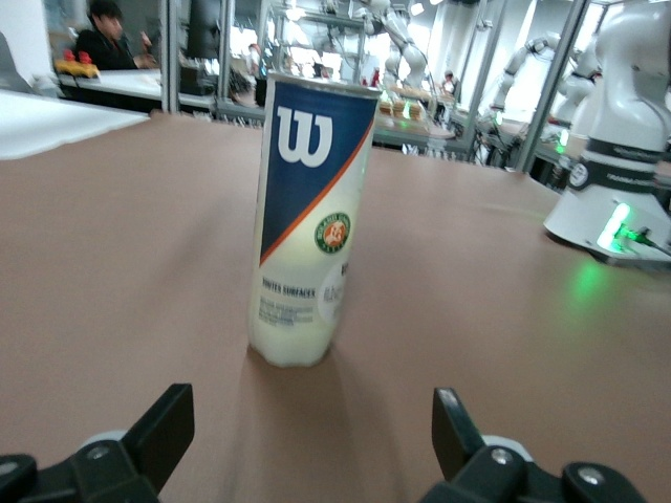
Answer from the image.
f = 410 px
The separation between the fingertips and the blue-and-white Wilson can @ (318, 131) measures 152 mm.
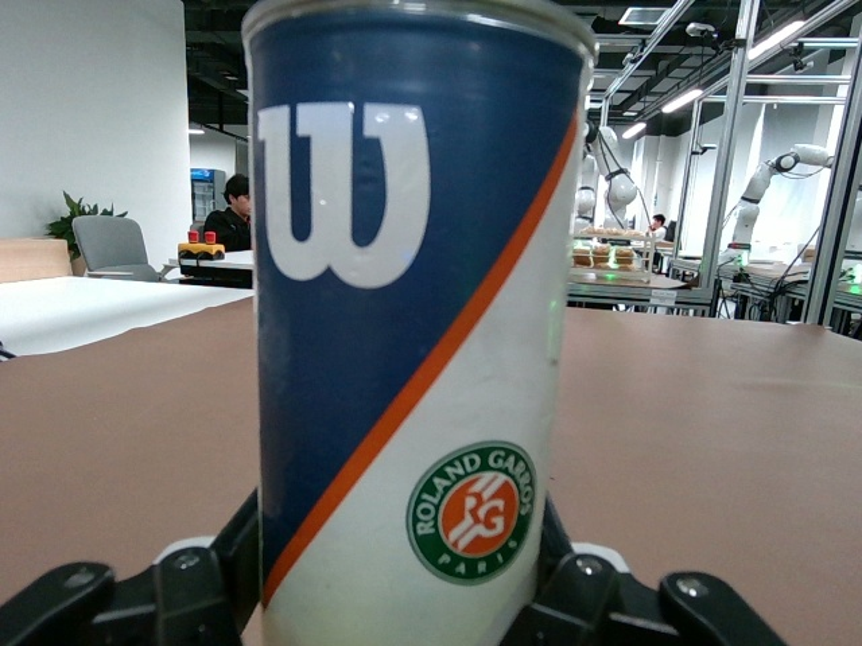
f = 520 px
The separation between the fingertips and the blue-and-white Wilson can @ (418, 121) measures 126 mm.
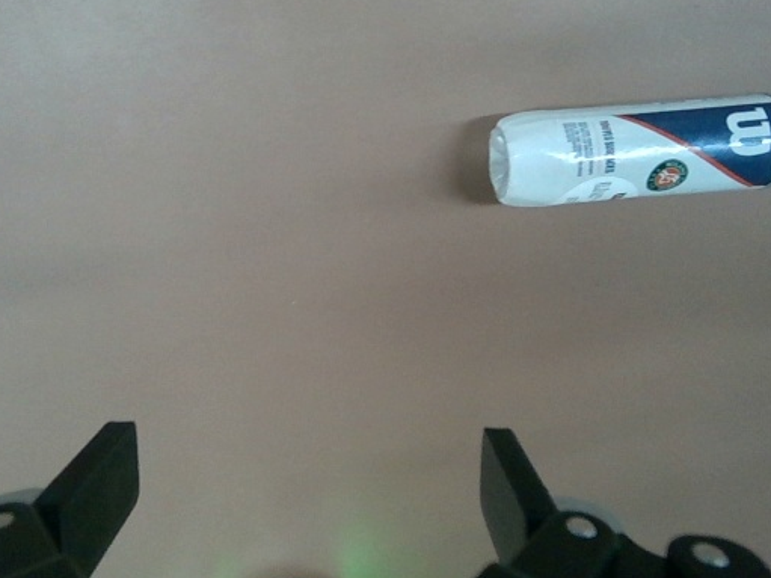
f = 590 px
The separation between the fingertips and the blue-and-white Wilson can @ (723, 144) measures 412 mm.
